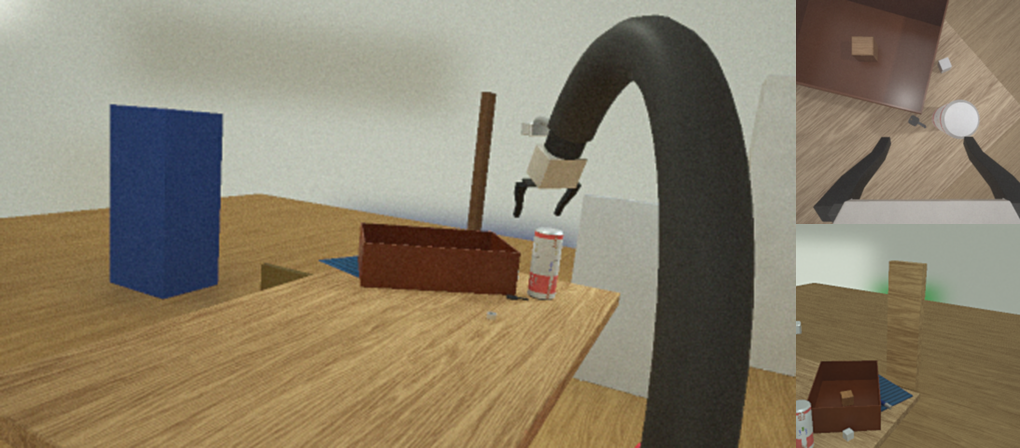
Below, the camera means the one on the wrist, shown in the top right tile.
wrist-cam vertical offset from the gripper's centerline to the block @ x=944, y=65: up by 5.6 cm
finger alignment to the bin: left by 21.8 cm and up by 9.1 cm
end effector lateral offset to the can: right by 3.9 cm
